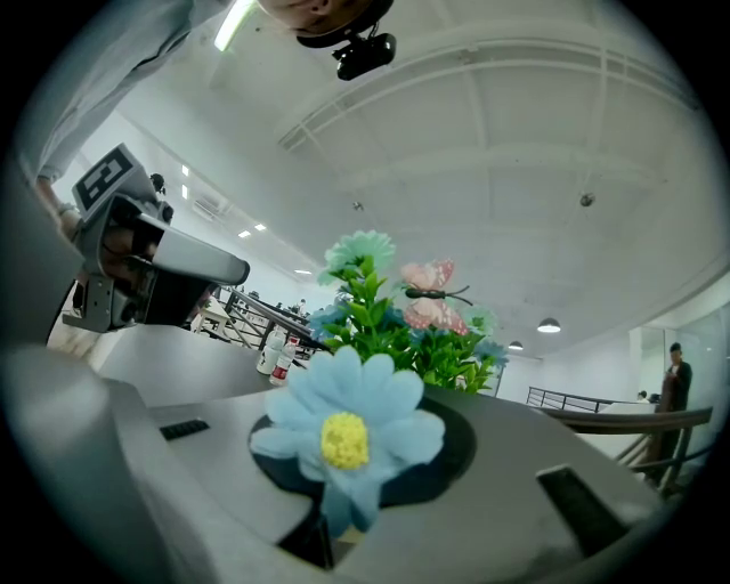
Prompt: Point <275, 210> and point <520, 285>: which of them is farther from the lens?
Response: Point <520, 285>.

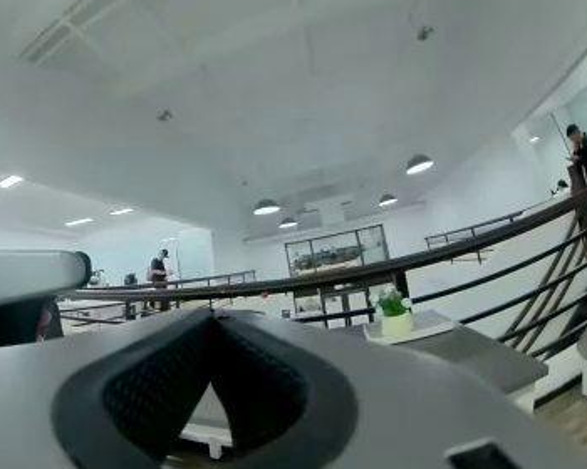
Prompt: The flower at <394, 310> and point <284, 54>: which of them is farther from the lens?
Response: Point <284, 54>.

